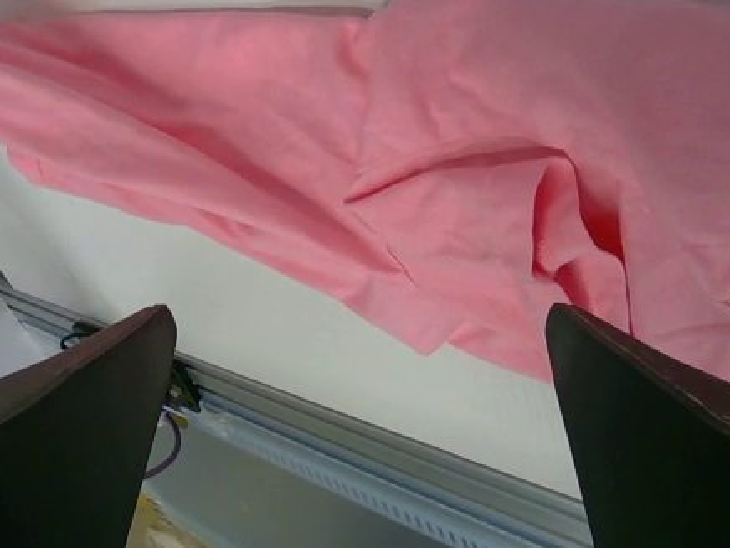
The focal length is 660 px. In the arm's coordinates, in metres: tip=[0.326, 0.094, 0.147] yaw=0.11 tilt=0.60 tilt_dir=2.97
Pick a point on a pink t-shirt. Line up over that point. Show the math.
Pink t-shirt: at (496, 153)
Going straight down, the gripper lands at: (535, 118)
Gap right in the image ≈ -0.012 m
Gap up in the image ≈ -0.019 m
Image right, in the arm's axes = (cos(yaw), sin(yaw)) = (cos(0.11), sin(0.11)) = (0.994, 0.110)
Image up, in the arm's axes = (-sin(yaw), cos(yaw)) = (-0.110, 0.994)
Move = gap right × image right + gap up × image up = -0.012 × (0.994, 0.110) + (-0.019) × (-0.110, 0.994) = (-0.010, -0.020) m
Goal = tip + move = (0.326, 0.094) + (-0.010, -0.020) = (0.316, 0.074) m
Distance to move = √((-0.010)² + (-0.020)²) = 0.022 m
Lined up to begin with (within 0.02 m)? 0.022 ≥ 0.02, so no
